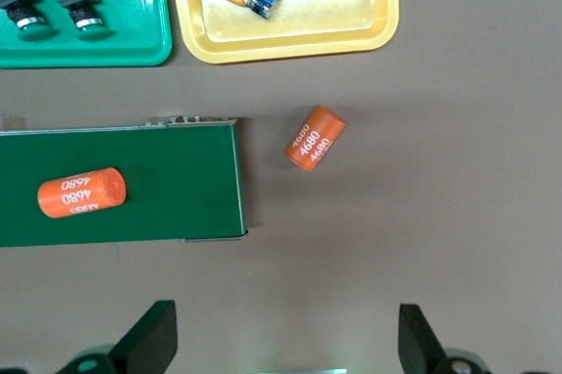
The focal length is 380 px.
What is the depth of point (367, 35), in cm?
47.8
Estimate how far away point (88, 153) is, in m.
0.457
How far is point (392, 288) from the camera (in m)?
0.620
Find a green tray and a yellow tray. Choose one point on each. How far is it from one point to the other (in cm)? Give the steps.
Green tray: pixel (118, 46), depth ≈ 48.3 cm
Yellow tray: pixel (333, 17), depth ≈ 48.4 cm
Difference across the image ≈ 27.9 cm
Depth difference = 48.4 - 48.3 = 0.1 cm
Total distance = sqrt(difference across the image^2 + depth difference^2) = sqrt(27.9^2 + 0.1^2) = 27.9 cm
